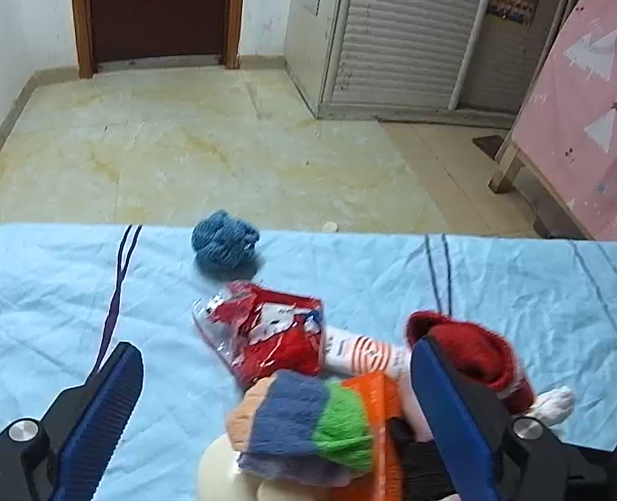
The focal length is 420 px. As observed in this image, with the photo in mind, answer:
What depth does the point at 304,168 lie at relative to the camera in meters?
1.627

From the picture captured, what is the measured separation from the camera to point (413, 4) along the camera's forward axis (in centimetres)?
156.9

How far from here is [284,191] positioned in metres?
1.508

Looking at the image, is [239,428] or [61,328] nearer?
[239,428]

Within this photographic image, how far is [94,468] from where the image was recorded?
0.071 m

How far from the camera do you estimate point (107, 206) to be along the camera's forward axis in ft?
4.323

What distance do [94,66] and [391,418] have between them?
240.4cm

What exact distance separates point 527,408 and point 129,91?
85.41 inches

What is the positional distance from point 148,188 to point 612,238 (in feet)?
5.493

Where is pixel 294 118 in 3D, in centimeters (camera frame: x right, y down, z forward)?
(-6.1, -61.8, 188.7)

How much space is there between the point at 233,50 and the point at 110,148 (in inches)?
38.95

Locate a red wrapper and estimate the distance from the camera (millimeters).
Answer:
(265, 330), 198 millimeters

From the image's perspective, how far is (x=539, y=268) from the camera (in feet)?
0.979

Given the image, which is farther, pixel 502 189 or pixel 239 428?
pixel 502 189

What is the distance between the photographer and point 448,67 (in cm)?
186.3

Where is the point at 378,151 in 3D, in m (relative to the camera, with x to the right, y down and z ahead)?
(0.315, -0.439, 1.803)

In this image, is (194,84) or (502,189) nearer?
(502,189)

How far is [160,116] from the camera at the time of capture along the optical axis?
1743mm
